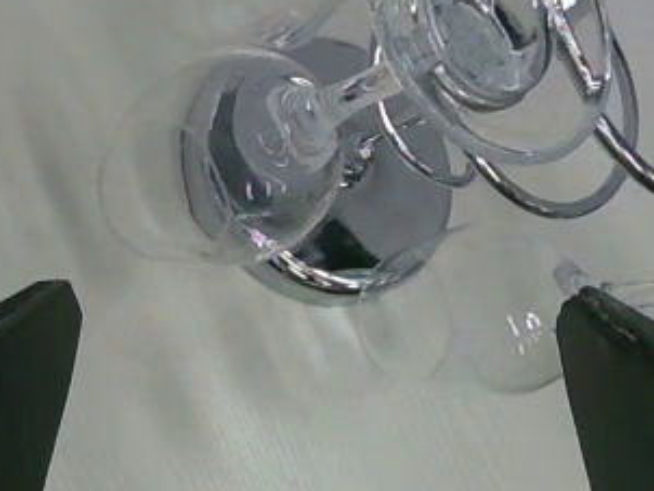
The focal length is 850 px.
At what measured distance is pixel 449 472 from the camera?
0.456 meters

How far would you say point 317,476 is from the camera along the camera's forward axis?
419 millimetres

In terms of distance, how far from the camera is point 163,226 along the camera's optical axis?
0.408 meters

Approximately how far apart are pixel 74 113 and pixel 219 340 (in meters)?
0.129

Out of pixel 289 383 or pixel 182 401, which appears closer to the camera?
pixel 182 401

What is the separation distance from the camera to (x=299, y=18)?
0.473 m

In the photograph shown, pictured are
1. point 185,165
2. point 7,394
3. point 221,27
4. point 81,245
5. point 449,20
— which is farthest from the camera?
point 221,27

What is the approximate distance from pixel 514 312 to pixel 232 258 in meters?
0.183

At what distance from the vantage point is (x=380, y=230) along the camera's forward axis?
18.44 inches

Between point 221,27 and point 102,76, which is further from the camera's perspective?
point 221,27

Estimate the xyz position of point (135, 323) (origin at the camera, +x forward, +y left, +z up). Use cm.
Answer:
(39.2, 8.9, -3.6)

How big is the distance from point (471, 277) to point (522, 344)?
0.165 ft

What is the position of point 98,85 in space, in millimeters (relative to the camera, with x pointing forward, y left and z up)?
(407, 112, 78)

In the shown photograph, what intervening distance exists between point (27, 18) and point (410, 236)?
232 millimetres

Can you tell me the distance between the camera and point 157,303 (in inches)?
15.68

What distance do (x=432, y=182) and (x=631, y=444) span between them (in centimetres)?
37.9

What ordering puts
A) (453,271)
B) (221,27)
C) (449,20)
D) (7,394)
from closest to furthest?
(7,394), (449,20), (221,27), (453,271)

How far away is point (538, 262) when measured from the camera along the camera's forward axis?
20.42 inches

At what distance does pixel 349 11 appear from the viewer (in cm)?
49.1

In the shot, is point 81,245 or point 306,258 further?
point 306,258

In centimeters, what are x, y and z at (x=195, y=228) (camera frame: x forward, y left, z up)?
(41.6, 6.5, 0.9)

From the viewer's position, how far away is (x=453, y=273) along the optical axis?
48.6cm

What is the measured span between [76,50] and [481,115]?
282 mm
